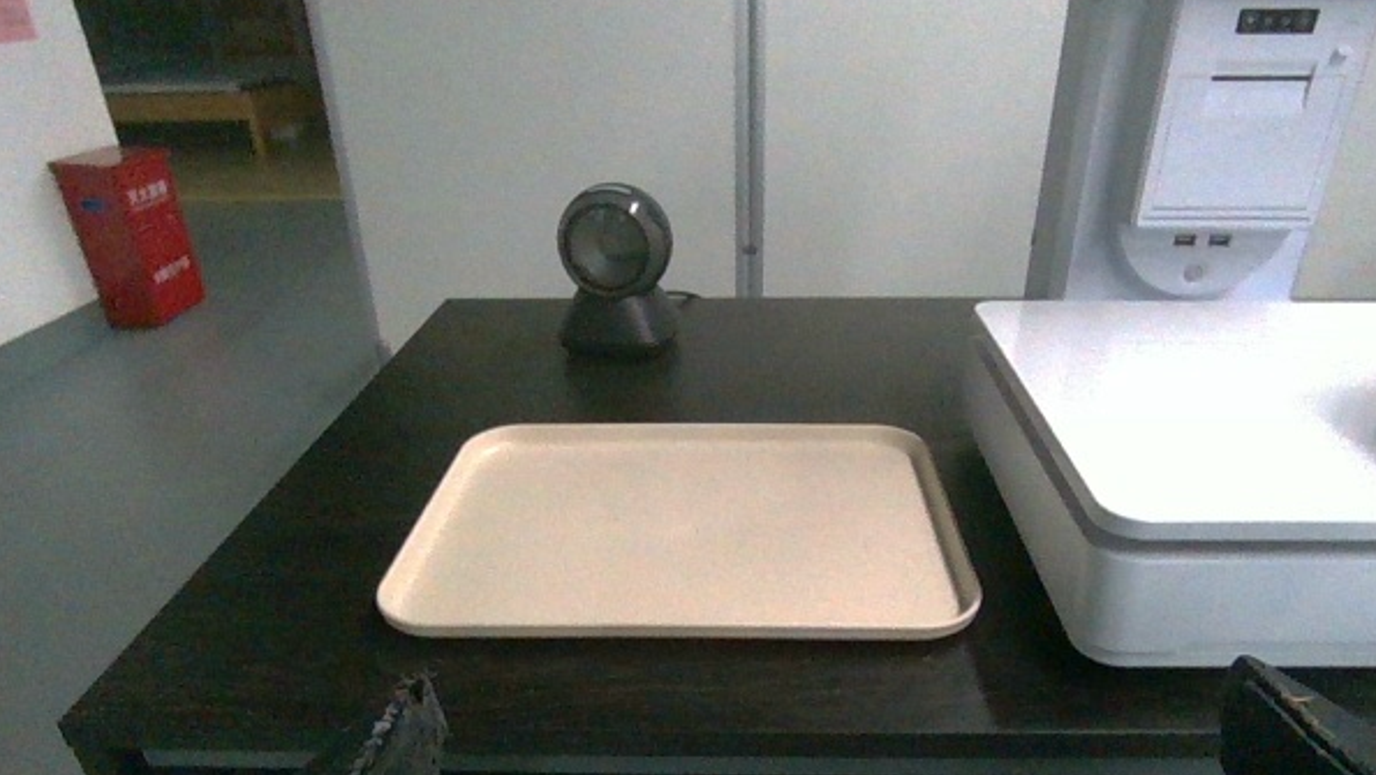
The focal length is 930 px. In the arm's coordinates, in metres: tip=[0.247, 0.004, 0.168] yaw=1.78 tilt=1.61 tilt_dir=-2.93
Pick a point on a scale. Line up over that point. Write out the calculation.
Scale: at (1270, 551)
Spot straight below the gripper: below the image
Gap right in the image: about 0.211 m
Gap up in the image: about 0.246 m
Image right, in the arm's axes = (cos(yaw), sin(yaw)) = (cos(1.78), sin(1.78)) = (-0.208, 0.978)
Image up, in the arm's axes = (-sin(yaw), cos(yaw)) = (-0.978, -0.208)
Move = gap right * image right + gap up * image up = 0.211 * (-0.208, 0.978) + 0.246 * (-0.978, -0.208) = (-0.284, 0.155) m
Goal = tip + move = (0.247, 0.004) + (-0.284, 0.155) = (-0.037, 0.159) m
Length of the move = sqrt((-0.284)^2 + 0.155^2) = 0.324 m
Already lined up (within 0.02 m)? 0.324 >= 0.02, so no
